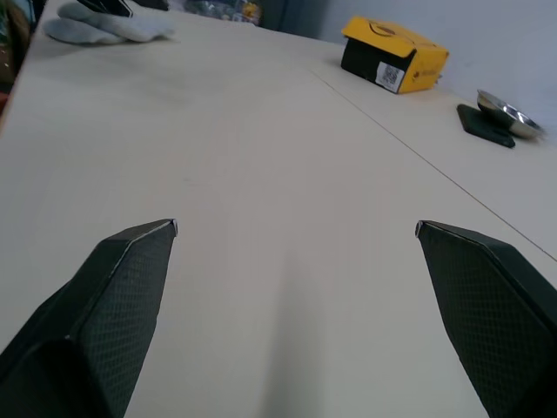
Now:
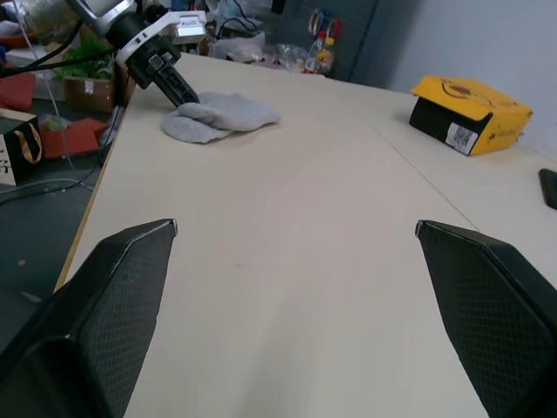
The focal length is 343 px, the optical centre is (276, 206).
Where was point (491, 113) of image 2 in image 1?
[415, 49]
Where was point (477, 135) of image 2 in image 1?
[403, 72]
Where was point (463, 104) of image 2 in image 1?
[390, 42]
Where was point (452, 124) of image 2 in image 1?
[381, 64]
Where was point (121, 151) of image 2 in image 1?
[34, 82]
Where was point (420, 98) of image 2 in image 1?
[350, 39]
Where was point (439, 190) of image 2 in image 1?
[374, 119]
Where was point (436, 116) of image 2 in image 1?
[365, 56]
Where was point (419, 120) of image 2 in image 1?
[350, 62]
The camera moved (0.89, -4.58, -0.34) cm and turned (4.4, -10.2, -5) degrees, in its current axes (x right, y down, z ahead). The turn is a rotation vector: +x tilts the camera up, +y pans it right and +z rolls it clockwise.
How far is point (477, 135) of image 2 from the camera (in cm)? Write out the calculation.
Same point in image 1: (403, 72)
Lens distortion: small
With the camera's turn undone = (403, 72) rotated by (-4.4, 10.2, 5) degrees = (485, 106)
Shift in y = 106 - 135 = -29 px
Pixels from centre = 106 - 206 = -100 px
Depth = (focal length * move down - pixels from centre * move ahead) / shift = (343 * (-4.58) - (-100) * (-0.34)) / (-29) = (-1570.94 - 34) / (-29) = -1604.94 / (-29) = 55.3 cm
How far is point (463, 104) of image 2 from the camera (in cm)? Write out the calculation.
Same point in image 1: (390, 42)
Lens distortion: small
With the camera's turn undone = (390, 42) rotated by (-4.4, 10.2, 5) degrees = (472, 75)
Shift in y = 75 - 104 = -29 px
Pixels from centre = 75 - 206 = -131 px
Depth = (focal length * move down - pixels from centre * move ahead) / shift = (343 * (-4.58) - (-131) * (-0.34)) / (-29) = (-1570.94 - 44.54) / (-29) = -1615.48 / (-29) = 55.7 cm
